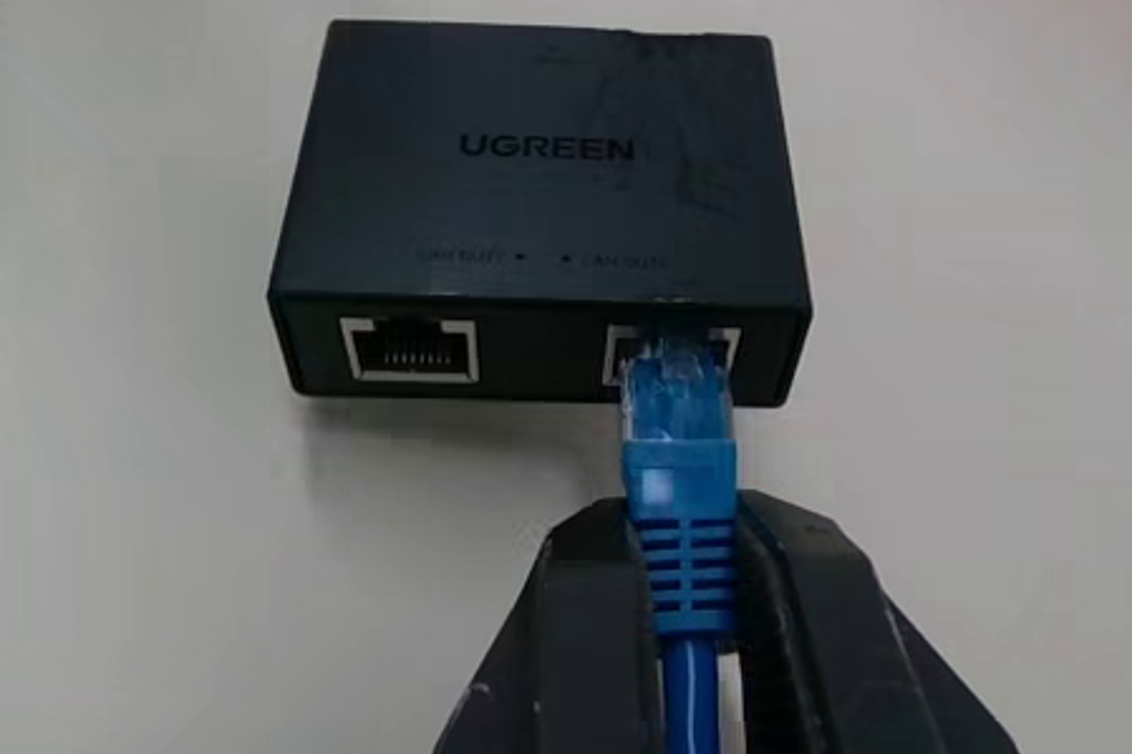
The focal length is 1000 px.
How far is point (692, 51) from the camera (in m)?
0.12
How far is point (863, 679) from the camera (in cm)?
6.6
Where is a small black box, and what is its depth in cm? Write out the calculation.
Location: (543, 213)
Endpoints: (288, 207), (797, 219)
Size in pixels = sqrt((797 - 288)^2 + (219 - 207)^2) = 509 px
True size: about 5.5 cm
Depth = focal length * true size / size in pixels = 1000 * 5.5 / 509 = 10.8 cm
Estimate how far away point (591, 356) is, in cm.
10.8
